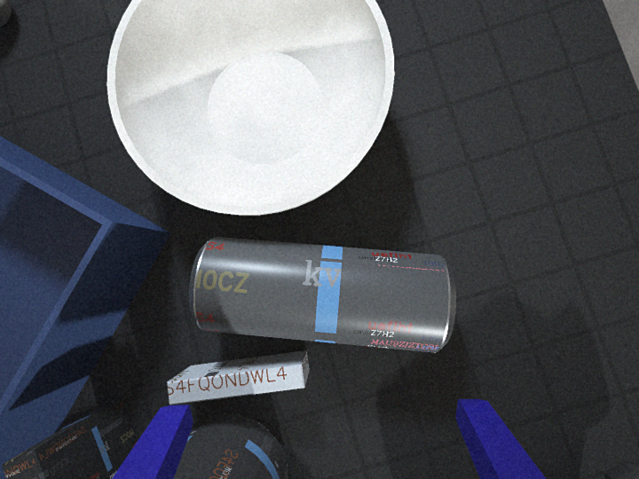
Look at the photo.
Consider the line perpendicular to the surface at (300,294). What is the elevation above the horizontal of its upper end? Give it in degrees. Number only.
89
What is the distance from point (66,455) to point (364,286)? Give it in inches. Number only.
6.6
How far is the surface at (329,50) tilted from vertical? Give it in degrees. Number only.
51
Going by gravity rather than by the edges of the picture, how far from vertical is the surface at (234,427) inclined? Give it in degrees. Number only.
0
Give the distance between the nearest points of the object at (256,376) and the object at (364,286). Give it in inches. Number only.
0.5
